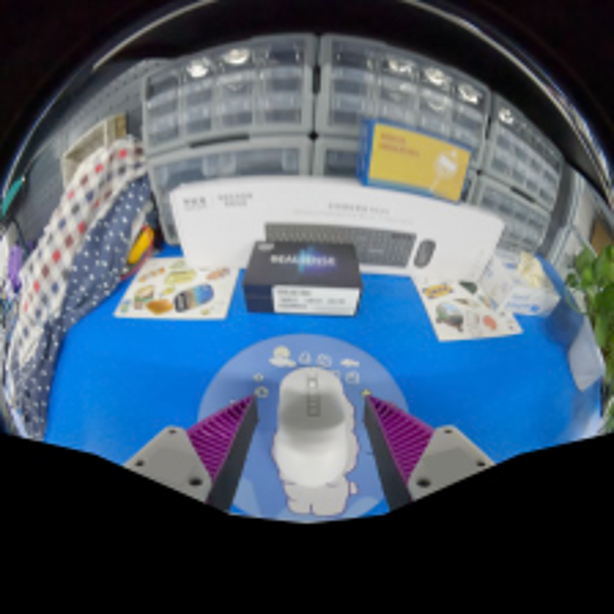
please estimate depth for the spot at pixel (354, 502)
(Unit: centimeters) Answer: Maybe 15.5 cm.
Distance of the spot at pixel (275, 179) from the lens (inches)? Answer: The depth is 11.6 in.
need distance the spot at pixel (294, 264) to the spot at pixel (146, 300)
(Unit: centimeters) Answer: The distance is about 24.6 cm.
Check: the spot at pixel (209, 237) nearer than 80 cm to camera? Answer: Yes
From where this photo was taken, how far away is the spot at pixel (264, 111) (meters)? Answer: That's 0.248 m.
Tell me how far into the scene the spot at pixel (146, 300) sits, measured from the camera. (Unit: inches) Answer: The camera is 12.6 in from the spot at pixel (146, 300).
